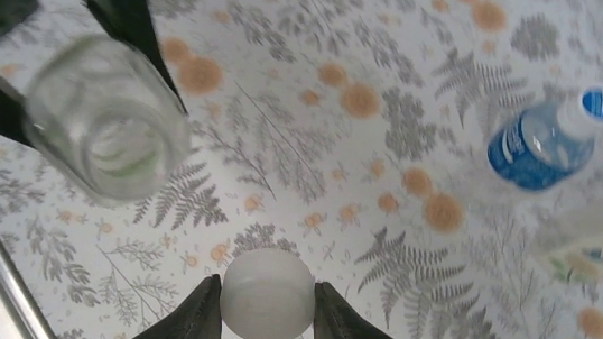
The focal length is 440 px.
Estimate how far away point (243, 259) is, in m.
0.15
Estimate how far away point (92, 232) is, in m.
0.42
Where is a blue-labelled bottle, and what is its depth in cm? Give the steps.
Location: (547, 138)
Edge pixels: (538, 105), (576, 172)
Size in pixels = sqrt((576 - 538)^2 + (172 - 105)^2) = 77 px
True size: about 5.9 cm
Distance = focal length * true size / size in pixels = 440 * 5.9 / 77 = 33.7 cm
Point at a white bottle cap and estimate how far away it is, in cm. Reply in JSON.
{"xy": [269, 293], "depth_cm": 14.9}
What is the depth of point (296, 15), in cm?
49.6
